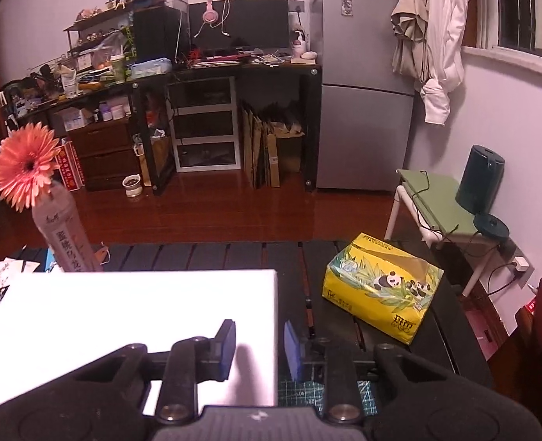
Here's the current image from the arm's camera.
[INFO] est. distance pixel column 62, row 73 to the yellow tissue pack at column 383, row 287: 7.6 feet
[INFO] camera range to pixel column 498, row 175: 2.5 feet
[INFO] farther item, pixel column 97, row 190 vs the yellow tissue pack at column 383, row 287: pixel column 97, row 190
[INFO] lens-to-pixel column 62, row 73 distance: 4.9 feet
[INFO] sensor-to-pixel column 408, row 248 distance: 1.5 feet
[INFO] pixel column 196, row 149 to pixel column 140, row 109 depth separation: 1.6 feet
